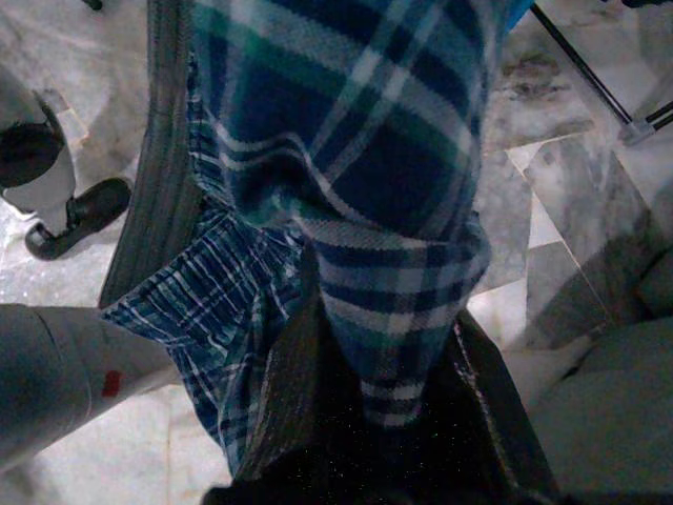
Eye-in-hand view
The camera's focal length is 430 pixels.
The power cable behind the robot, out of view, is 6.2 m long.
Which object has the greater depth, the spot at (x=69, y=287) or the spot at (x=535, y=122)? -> spot at (x=535, y=122)
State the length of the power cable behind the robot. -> The power cable behind the robot is 6.2 m long.
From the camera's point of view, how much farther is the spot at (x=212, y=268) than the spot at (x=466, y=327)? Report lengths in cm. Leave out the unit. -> 5.8
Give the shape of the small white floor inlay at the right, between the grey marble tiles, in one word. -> Triangle
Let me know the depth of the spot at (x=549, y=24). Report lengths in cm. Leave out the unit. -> 102.9
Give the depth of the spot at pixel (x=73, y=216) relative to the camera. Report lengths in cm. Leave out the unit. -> 64.0
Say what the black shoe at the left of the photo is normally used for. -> It is normally worn on a foot to protect it while walking.
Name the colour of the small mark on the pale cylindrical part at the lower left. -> The small mark is red.
